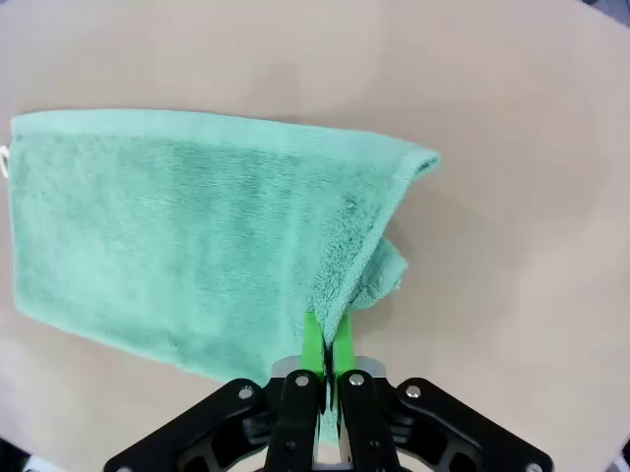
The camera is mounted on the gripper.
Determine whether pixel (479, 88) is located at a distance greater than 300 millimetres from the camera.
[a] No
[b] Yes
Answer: a
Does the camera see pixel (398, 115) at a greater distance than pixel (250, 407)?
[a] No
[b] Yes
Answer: b
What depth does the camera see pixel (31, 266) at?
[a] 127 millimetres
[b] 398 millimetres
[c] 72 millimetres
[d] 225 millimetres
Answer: d
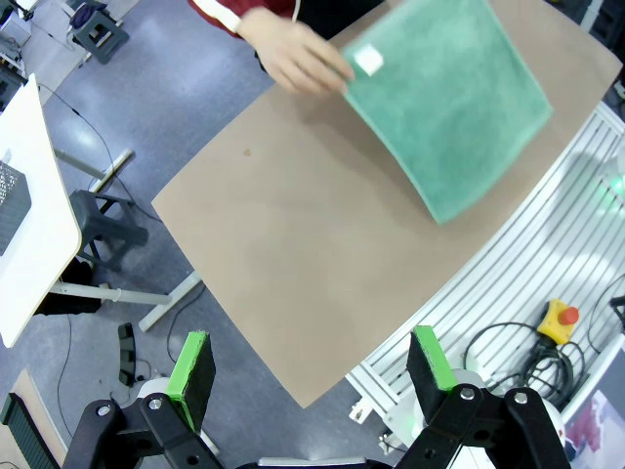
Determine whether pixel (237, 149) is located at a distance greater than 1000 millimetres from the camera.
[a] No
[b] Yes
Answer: a
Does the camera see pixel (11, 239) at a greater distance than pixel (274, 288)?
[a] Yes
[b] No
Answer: a
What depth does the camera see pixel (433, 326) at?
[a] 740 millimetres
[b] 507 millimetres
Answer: a
